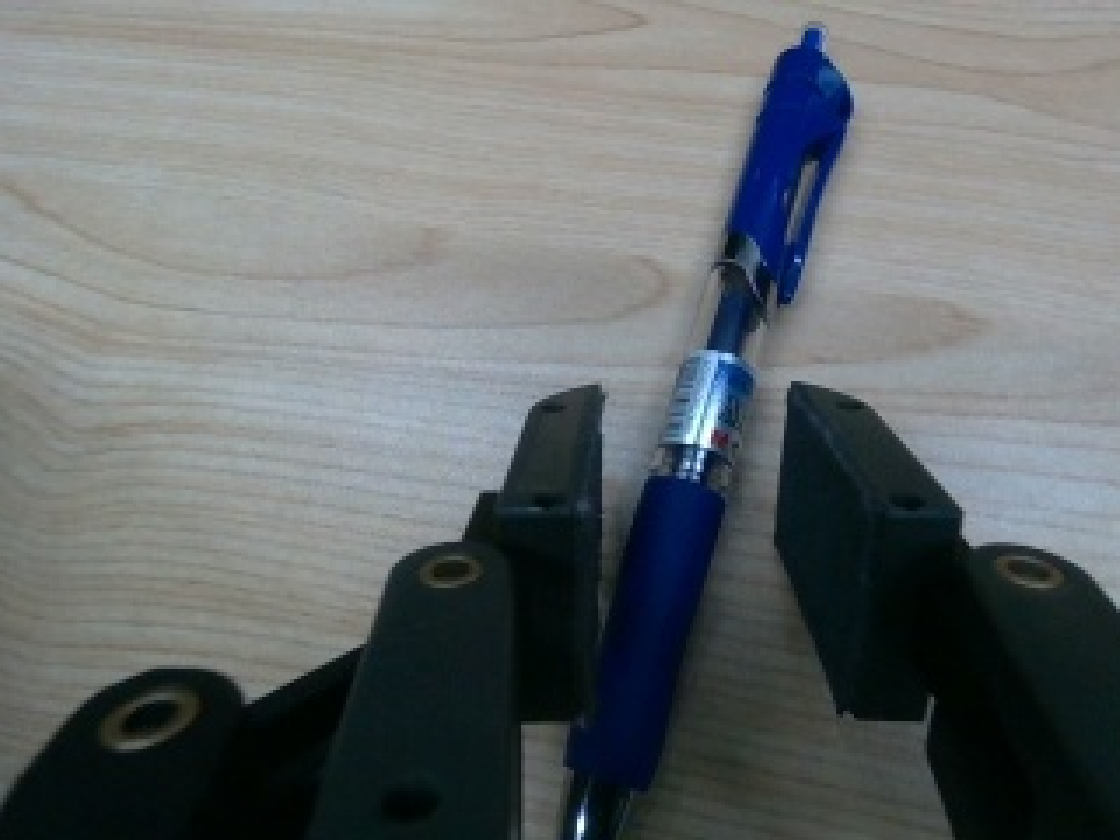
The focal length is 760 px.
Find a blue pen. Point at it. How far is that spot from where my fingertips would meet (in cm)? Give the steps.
Where the fingertips would meet: at (678, 463), depth ≈ 11.2 cm
Blue pen: at (617, 740), depth ≈ 8.8 cm
Forward = object depth − fingertip depth = 8.8 − 11.2 = -2.4 cm
Right of the fingertips ≈ -0.9 cm
Down from the fingertips ≈ 3.0 cm
Distance = √(forward² + right² + down²) = √((-2.4)² + (-0.9)² + 3.0²) = 3.9 cm
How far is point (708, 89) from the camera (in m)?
0.148
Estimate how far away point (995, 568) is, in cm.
6.7
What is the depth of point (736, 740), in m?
0.099
